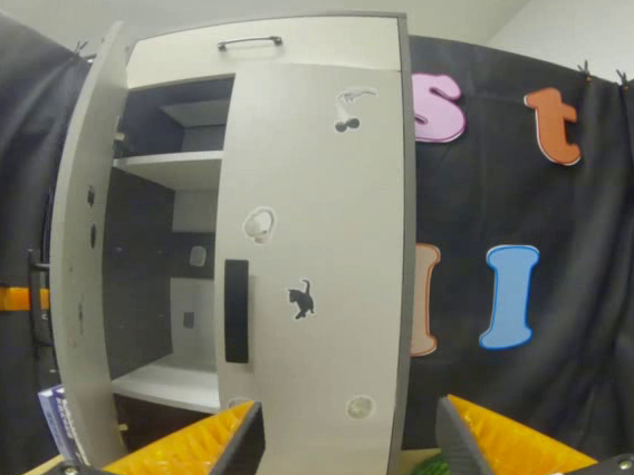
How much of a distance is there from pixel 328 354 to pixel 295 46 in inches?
22.31

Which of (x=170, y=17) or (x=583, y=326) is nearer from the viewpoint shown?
(x=583, y=326)

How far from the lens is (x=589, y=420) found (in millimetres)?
751

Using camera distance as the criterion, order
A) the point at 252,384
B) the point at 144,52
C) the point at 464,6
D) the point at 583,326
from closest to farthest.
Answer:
1. the point at 252,384
2. the point at 144,52
3. the point at 583,326
4. the point at 464,6

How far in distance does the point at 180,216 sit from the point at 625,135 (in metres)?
1.343

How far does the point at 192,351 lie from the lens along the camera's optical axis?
0.809 meters

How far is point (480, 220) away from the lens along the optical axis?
827 millimetres

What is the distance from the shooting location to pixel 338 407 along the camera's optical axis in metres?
0.456

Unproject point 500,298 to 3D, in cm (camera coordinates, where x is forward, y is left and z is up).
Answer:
(81.5, -46.8, -17.3)

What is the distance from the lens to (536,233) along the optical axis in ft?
2.672

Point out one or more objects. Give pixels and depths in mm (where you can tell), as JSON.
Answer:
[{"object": "blue box", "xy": [59, 422]}, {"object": "white cabinet", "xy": [255, 48], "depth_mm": 547}]

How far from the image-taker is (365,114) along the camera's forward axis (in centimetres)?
50.3

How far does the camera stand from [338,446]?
0.452m

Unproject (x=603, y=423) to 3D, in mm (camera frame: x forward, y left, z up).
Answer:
(698, -880, -646)

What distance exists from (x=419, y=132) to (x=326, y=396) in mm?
722

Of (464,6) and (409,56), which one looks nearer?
(409,56)

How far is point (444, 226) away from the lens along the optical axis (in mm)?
833

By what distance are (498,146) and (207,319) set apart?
895mm
